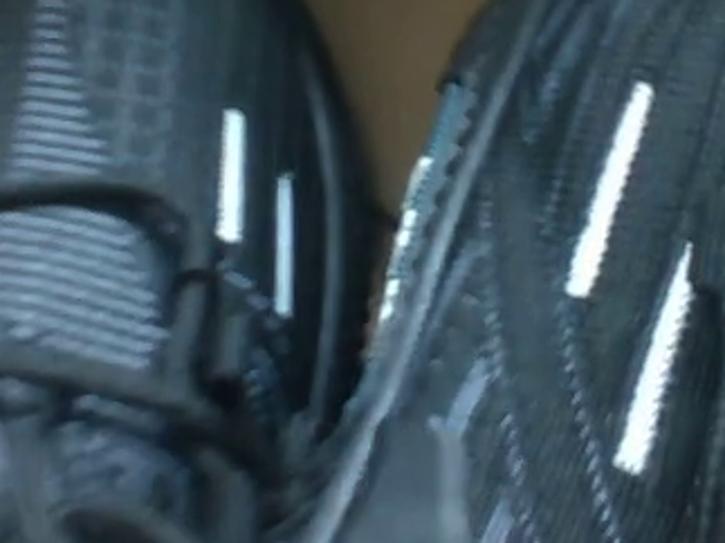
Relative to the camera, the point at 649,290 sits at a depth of 15 cm.
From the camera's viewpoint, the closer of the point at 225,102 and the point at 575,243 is the point at 575,243.
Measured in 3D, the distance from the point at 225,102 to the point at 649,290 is 9 cm.
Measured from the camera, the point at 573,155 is 16 cm away.
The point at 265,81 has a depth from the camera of 22 cm.
